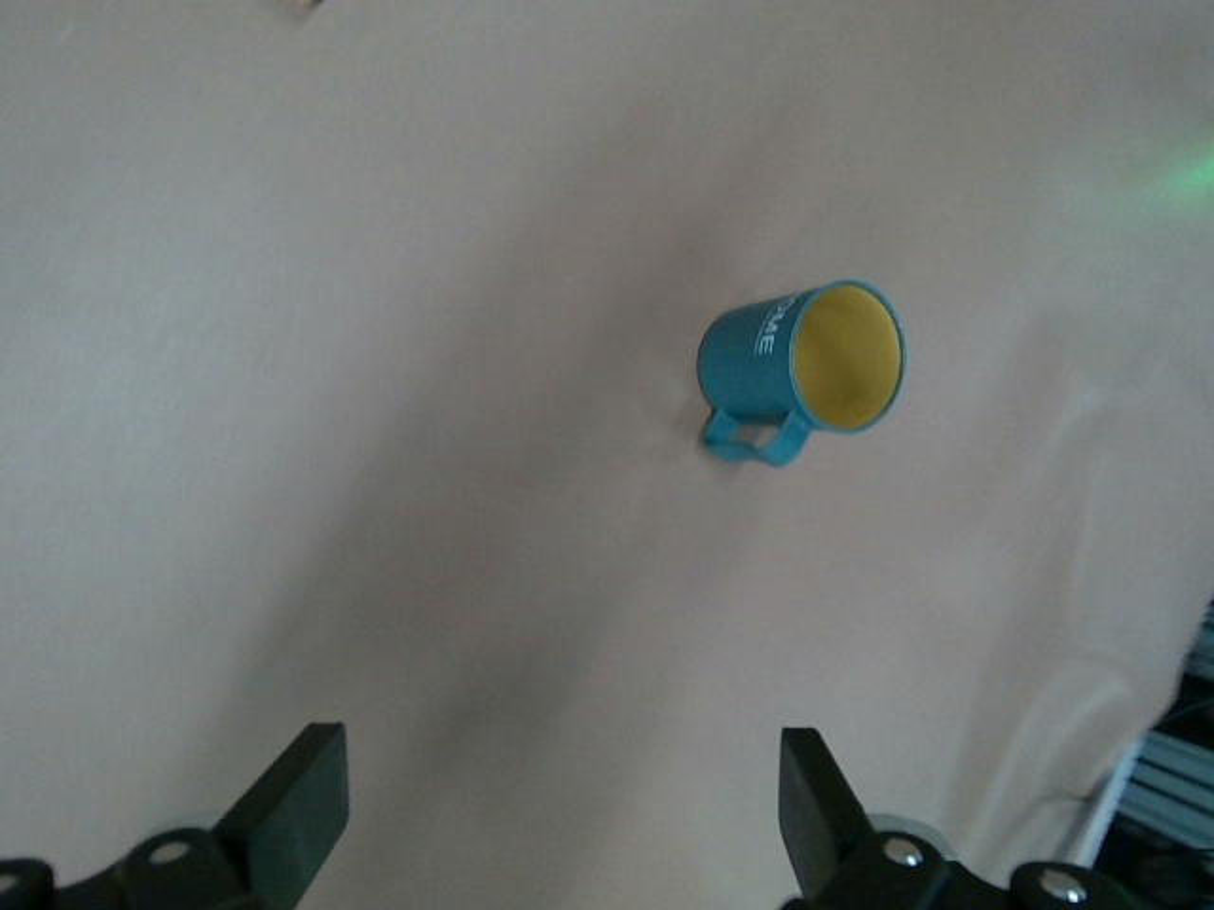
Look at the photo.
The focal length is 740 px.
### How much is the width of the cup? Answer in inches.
2.9 inches

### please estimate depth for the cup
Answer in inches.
14.9 inches

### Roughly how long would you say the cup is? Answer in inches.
4.5 inches

